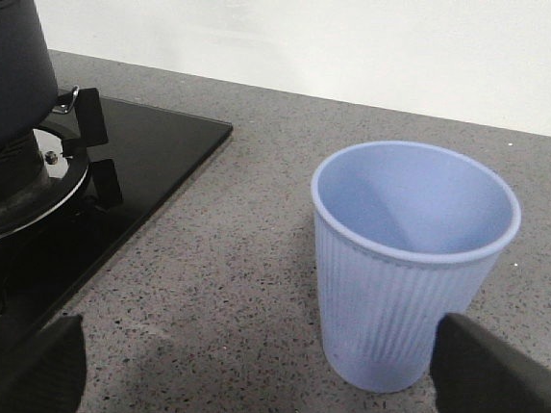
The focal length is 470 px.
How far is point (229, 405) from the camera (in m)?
0.235
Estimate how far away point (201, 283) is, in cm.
30.0
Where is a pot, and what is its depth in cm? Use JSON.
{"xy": [6, 81], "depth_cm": 28.7}
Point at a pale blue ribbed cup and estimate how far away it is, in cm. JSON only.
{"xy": [415, 220], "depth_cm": 23.6}
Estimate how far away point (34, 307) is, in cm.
27.5
